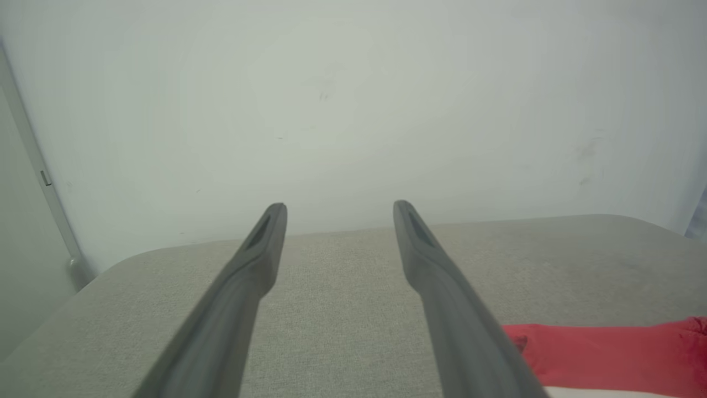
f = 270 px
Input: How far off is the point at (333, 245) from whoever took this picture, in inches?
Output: Roughly 18.8 in.
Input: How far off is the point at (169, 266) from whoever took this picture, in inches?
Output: Roughly 17.1 in.
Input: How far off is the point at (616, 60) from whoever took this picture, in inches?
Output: Roughly 25.9 in.
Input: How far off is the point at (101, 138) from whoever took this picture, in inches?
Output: Roughly 23.1 in.
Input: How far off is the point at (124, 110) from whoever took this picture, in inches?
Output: Roughly 22.6 in.
